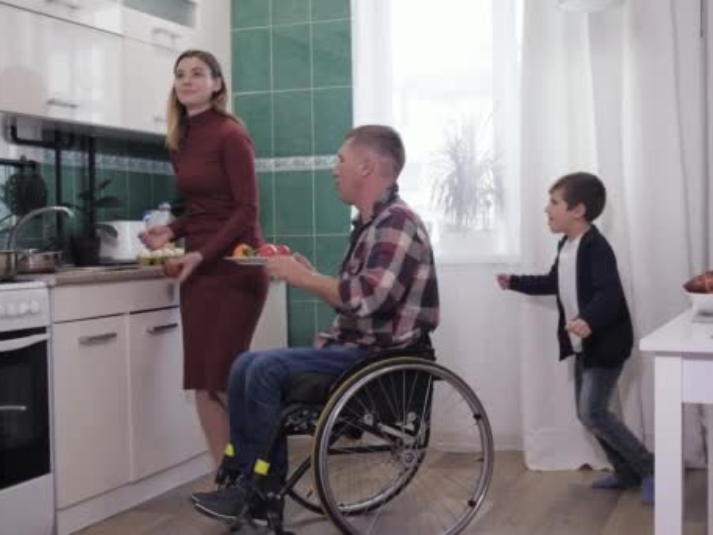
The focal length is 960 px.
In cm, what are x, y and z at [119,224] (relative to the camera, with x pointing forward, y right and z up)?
(354, -88, 16)

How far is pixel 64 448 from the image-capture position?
9.16ft

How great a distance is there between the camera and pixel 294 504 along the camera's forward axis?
3.11 meters

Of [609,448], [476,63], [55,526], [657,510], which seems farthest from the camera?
[476,63]

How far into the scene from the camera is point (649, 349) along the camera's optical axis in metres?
1.58

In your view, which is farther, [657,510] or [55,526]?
[55,526]

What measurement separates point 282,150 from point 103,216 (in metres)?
0.87

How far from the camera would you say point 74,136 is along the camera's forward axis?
3553mm

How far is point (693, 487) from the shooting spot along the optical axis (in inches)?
130

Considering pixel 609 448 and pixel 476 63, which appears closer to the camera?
pixel 609 448

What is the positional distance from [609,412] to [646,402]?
365mm

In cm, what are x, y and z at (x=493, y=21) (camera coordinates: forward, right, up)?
(388, 55, 99)

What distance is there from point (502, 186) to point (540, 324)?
2.02 feet

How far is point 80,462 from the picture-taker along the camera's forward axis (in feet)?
9.36

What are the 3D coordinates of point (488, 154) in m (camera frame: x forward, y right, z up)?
(3.91, 0.54, 0.46)

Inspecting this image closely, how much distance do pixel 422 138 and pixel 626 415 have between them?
4.50 feet

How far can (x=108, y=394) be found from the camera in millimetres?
2971

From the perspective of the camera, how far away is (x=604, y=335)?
327cm

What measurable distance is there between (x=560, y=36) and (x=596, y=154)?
463 millimetres

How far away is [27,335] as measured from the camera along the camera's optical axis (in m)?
2.65

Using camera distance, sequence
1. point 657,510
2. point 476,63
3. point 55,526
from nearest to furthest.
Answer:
point 657,510, point 55,526, point 476,63

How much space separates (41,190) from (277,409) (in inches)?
55.7

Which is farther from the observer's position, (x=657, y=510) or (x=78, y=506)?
(x=78, y=506)
